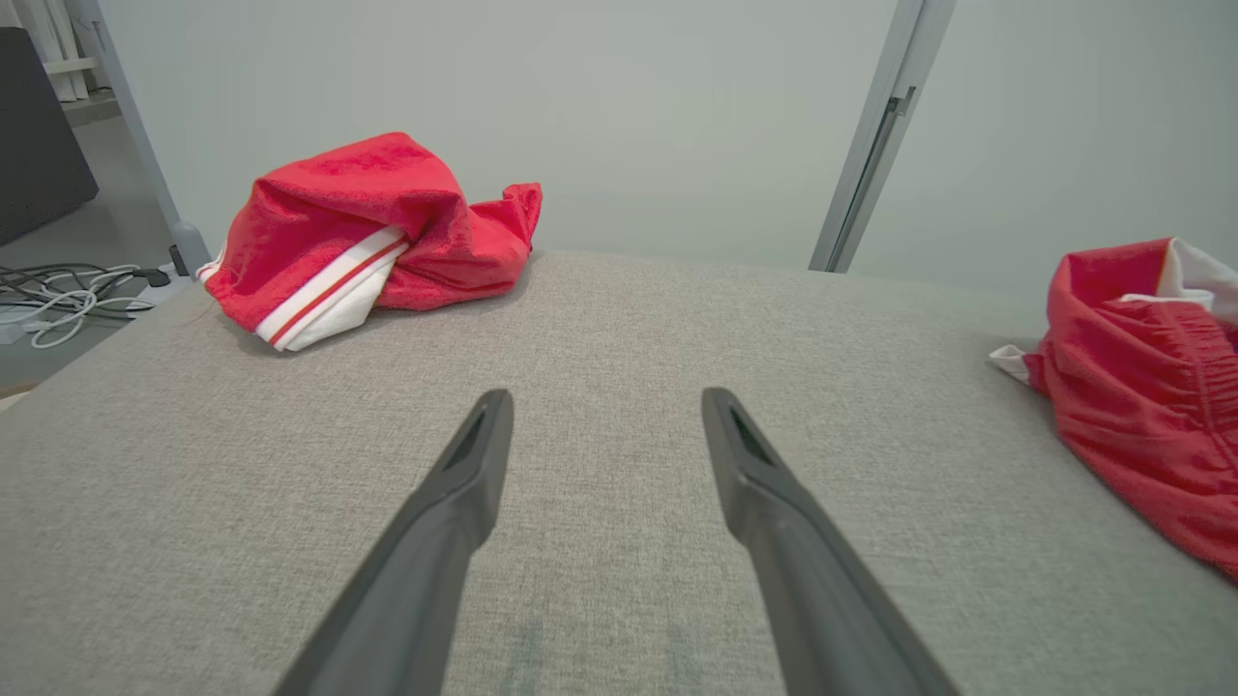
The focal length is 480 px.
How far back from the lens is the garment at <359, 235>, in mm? 263 mm
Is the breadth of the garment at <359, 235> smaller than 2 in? no
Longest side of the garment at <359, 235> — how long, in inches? 9.0 in
